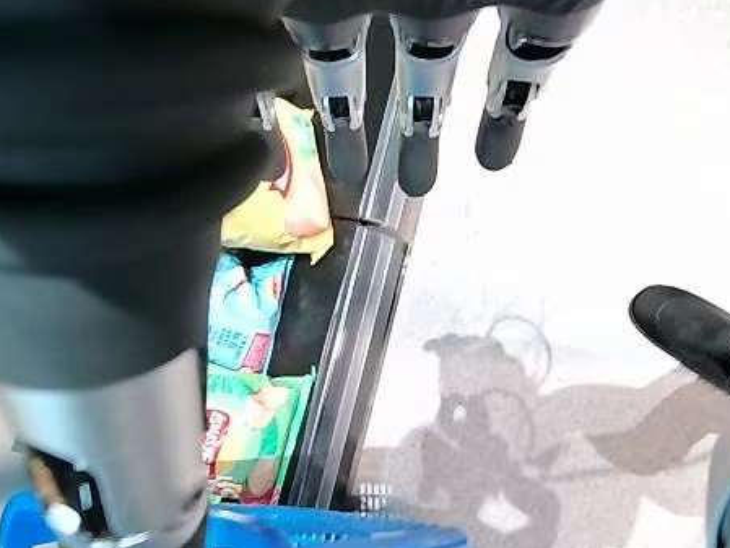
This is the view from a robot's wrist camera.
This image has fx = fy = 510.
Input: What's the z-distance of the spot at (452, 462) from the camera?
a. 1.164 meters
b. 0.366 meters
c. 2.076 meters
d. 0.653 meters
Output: d. 0.653 meters
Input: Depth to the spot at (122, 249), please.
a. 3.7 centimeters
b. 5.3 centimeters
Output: b. 5.3 centimeters
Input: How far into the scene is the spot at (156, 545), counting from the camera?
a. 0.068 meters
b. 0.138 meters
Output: a. 0.068 meters
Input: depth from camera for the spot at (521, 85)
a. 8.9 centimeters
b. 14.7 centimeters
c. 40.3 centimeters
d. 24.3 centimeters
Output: b. 14.7 centimeters
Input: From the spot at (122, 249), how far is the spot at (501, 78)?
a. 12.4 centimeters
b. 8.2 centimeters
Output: a. 12.4 centimeters
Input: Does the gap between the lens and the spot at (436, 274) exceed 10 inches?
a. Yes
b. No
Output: a. Yes
